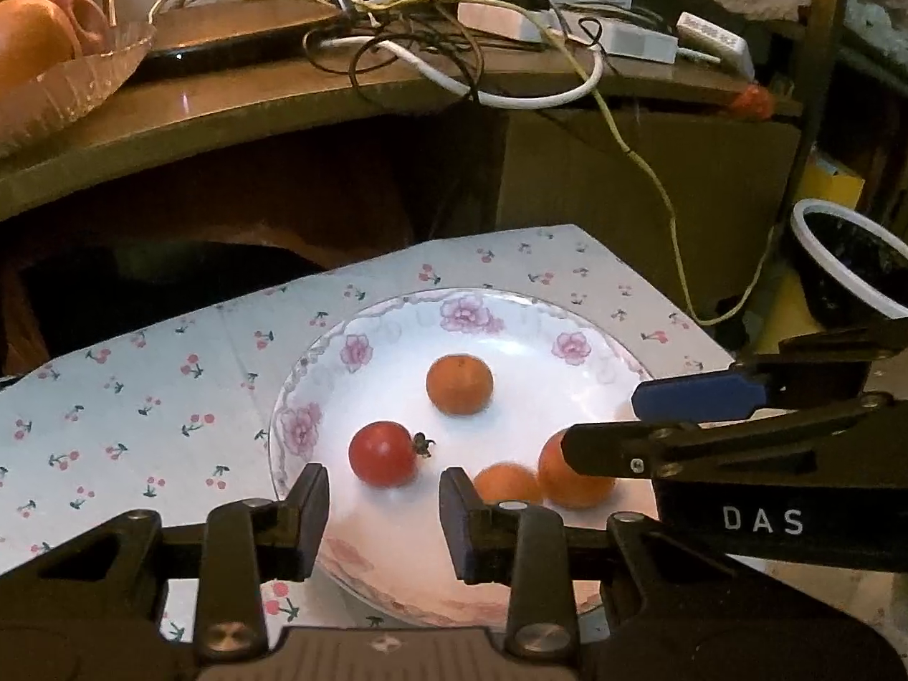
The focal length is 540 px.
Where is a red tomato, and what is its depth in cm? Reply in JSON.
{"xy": [382, 450], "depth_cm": 21.8}
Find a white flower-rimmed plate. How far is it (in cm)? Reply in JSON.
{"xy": [557, 372], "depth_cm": 26.8}
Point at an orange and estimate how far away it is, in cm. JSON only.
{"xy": [569, 489], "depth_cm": 20.7}
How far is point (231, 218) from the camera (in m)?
0.34
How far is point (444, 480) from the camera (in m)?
0.14
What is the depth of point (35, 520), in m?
0.21
